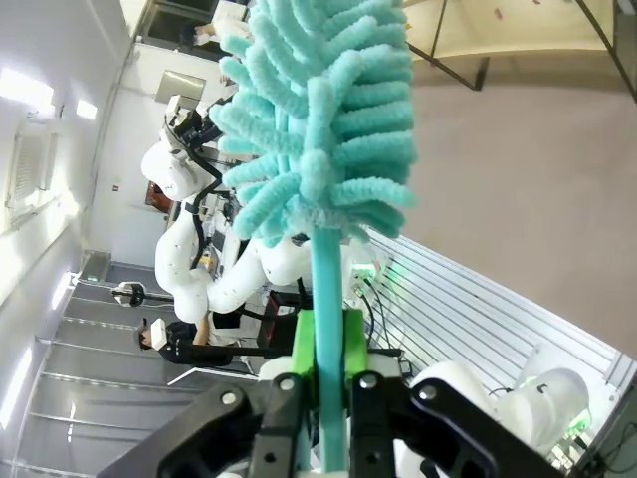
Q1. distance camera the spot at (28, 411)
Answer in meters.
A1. 2.133 meters

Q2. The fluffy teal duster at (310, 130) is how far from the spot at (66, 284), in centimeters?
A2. 563.1 centimeters

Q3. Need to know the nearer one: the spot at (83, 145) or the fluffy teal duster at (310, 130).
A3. The fluffy teal duster at (310, 130)

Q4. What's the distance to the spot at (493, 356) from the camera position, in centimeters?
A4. 75.7 centimeters

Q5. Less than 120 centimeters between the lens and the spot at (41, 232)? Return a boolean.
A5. False

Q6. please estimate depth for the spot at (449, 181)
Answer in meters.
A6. 0.790 meters

